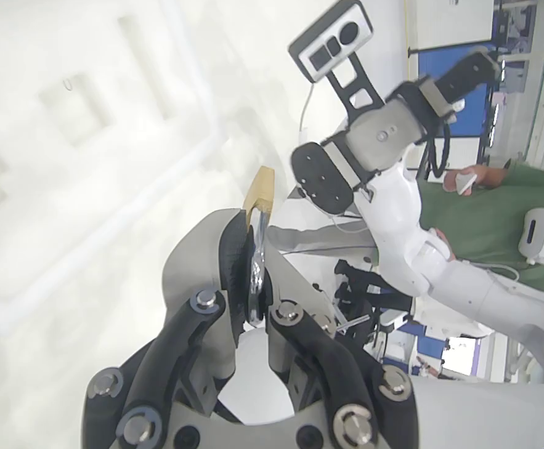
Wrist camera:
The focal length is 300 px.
camera range to the steel shackle seen at (256,275) (cm) = 10.6
viewer distance to the point at (19,262) (cm) = 20.2
the point at (543,52) or the point at (188,385) farther away = point at (543,52)
depth order the point at (501,105) vs the point at (201,50) - farther = point at (501,105)
